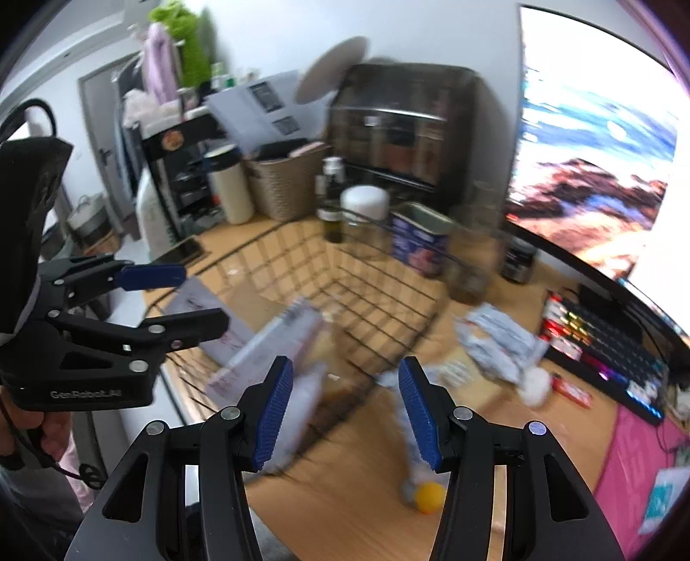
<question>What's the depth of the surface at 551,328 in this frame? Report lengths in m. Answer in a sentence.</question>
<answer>Measured from the camera, the surface at 551,328 is 0.280 m away.</answer>
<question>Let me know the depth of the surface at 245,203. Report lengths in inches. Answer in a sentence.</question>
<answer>From where the picture was taken, the surface at 245,203 is about 21.2 in away.</answer>
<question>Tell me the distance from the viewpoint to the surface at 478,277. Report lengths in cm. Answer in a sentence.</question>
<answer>Measured from the camera, the surface at 478,277 is 31.6 cm away.</answer>
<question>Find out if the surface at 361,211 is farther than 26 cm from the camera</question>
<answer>yes</answer>
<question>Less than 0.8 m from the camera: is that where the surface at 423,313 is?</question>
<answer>yes</answer>
